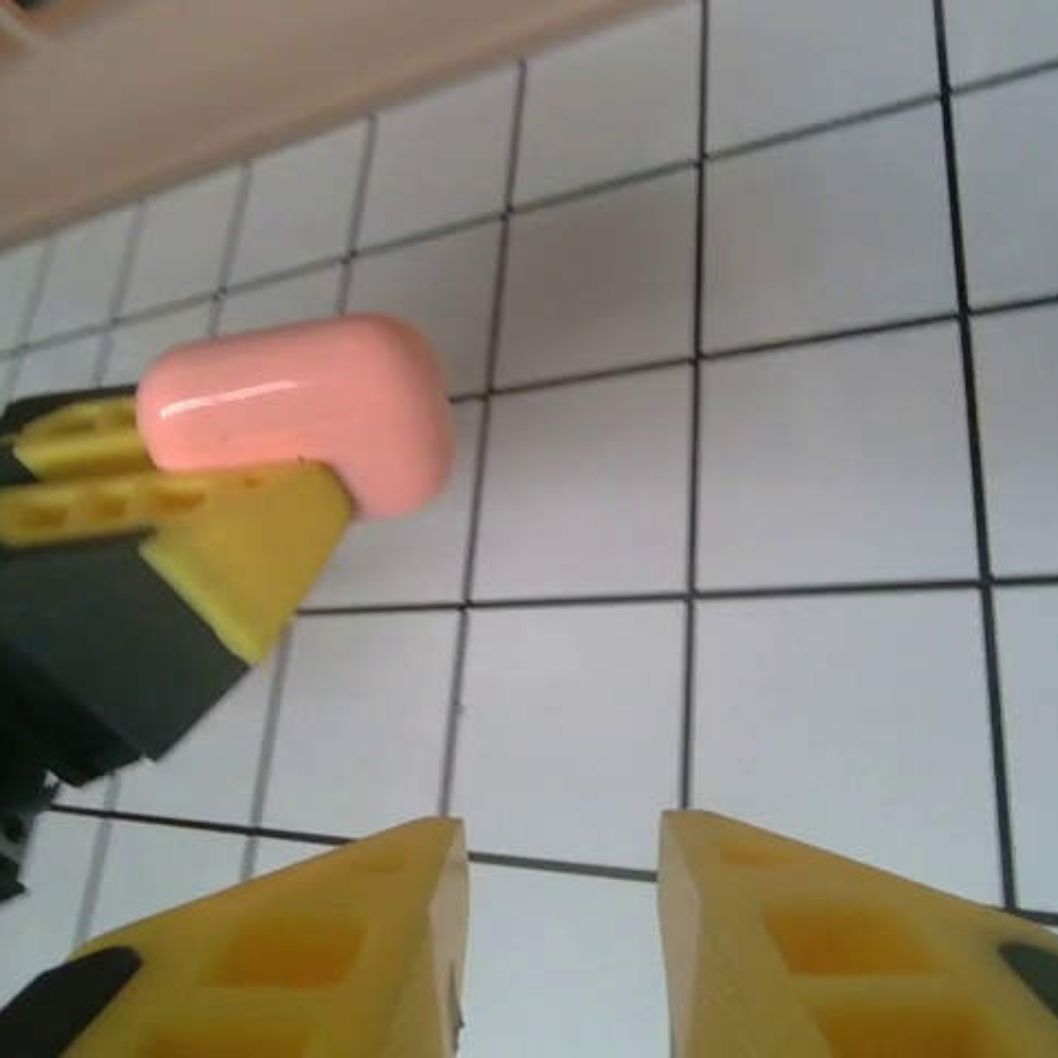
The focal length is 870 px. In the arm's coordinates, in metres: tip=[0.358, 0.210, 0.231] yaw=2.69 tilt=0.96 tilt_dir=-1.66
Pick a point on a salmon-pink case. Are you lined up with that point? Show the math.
Salmon-pink case: pixel (292, 419)
Where the gripper would land if lowered vertically: (877, 892)
Gap right in the image ≈ -0.062 m
Gap up in the image ≈ 0.080 m
Image right, in the arm's axes = (cos(yaw), sin(yaw)) = (cos(2.69), sin(2.69)) = (-0.900, 0.436)
Image up, in the arm's axes = (-sin(yaw), cos(yaw)) = (-0.436, -0.900)
Move = gap right × image right + gap up × image up = -0.062 × (-0.900, 0.436) + 0.080 × (-0.436, -0.900) = (0.021, -0.099) m
New position = tip + move = (0.358, 0.210) + (0.021, -0.099) = (0.379, 0.111) m
Length of the move = √(0.021² + (-0.099)²) = 0.101 m
Lined up (within 0.02 m)? 0.101 ≥ 0.02, so no
